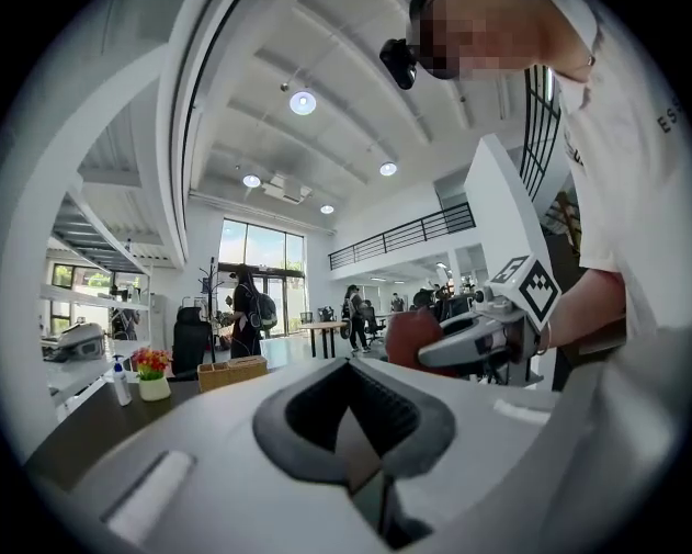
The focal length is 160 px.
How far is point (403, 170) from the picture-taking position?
499.6 centimetres

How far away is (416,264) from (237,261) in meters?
6.080

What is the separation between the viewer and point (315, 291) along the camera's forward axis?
664.0 centimetres

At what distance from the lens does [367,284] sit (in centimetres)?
705.5

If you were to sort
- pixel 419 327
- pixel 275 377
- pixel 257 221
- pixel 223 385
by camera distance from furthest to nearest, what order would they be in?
pixel 257 221
pixel 223 385
pixel 419 327
pixel 275 377

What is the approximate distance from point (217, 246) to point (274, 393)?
6.210 m

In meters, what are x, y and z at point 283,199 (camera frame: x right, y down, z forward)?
(-2.195, -2.744, 5.283)

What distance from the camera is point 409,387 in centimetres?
6.6

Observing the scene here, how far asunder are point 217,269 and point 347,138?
5.702m

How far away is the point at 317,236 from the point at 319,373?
748.5cm

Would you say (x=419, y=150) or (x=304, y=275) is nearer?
(x=419, y=150)

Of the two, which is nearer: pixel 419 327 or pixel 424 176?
pixel 419 327

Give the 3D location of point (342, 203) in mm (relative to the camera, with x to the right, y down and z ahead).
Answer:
(-142, -3237, 6894)

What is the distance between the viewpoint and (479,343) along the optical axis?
0.148m

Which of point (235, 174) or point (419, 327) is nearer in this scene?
point (419, 327)

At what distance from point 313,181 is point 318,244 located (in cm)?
264.4

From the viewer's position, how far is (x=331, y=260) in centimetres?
736.4

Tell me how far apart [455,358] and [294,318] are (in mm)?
6437

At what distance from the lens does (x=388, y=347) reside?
212 mm

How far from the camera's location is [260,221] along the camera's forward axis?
223.99 inches

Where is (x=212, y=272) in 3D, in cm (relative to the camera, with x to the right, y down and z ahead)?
(-195.5, -6.1, 202.8)

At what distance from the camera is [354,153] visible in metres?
4.589

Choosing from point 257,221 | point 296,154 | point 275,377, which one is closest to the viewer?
point 275,377
